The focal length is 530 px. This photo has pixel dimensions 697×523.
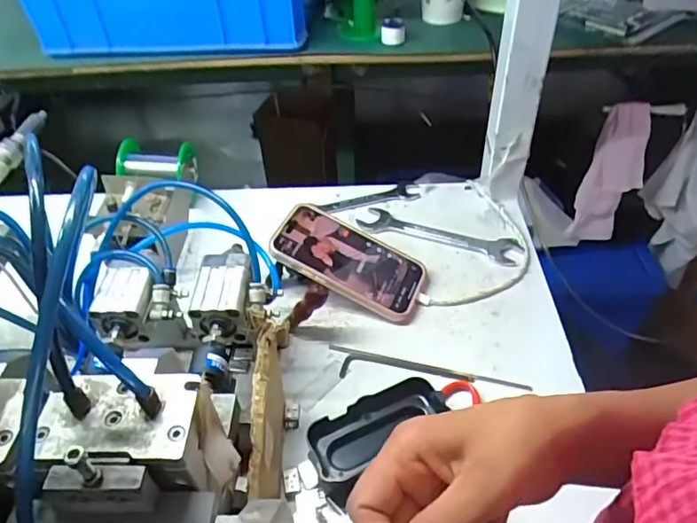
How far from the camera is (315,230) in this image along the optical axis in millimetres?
528

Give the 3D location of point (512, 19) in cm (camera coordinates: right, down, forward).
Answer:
(15.7, -23.1, 50.6)

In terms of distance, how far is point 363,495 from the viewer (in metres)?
0.24

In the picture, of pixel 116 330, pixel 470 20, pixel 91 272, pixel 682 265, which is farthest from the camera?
pixel 682 265

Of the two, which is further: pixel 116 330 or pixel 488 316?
pixel 488 316

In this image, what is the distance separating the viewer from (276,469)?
0.40 meters

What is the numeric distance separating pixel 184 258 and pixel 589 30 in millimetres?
547

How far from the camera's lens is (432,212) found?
0.62m

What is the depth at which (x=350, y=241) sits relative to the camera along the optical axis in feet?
1.75

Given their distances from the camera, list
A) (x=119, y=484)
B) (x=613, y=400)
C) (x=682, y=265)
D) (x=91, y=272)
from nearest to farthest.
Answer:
1. (x=119, y=484)
2. (x=613, y=400)
3. (x=91, y=272)
4. (x=682, y=265)

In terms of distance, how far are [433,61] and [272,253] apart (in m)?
0.31

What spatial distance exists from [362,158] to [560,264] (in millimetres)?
570

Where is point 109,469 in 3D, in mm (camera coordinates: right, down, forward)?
(-100, 87, 221)

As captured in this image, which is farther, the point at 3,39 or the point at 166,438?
the point at 3,39

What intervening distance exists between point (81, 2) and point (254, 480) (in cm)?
57.4

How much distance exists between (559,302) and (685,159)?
0.32 m

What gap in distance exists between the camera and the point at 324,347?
48.9cm

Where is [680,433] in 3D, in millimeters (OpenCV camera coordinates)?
(163, 84, 260)

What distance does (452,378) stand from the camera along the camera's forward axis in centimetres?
45.7

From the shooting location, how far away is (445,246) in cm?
57.6

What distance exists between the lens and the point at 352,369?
0.47 meters

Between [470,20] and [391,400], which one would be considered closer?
[391,400]

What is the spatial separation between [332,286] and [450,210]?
7.77 inches
